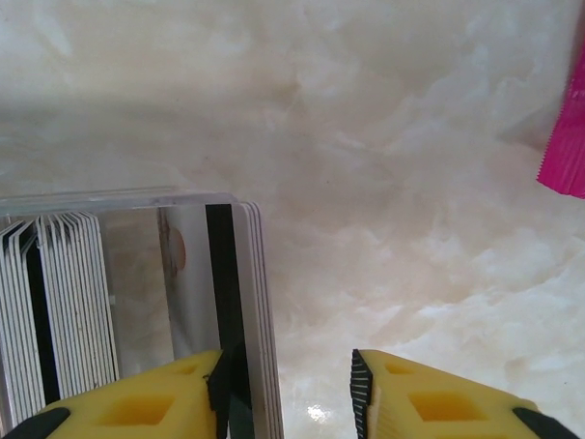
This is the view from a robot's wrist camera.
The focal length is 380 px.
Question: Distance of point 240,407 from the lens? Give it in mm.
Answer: 96mm

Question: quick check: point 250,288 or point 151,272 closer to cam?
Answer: Point 250,288

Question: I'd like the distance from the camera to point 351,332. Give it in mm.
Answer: 167mm

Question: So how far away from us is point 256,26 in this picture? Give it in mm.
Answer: 148mm

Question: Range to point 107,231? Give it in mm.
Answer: 147mm

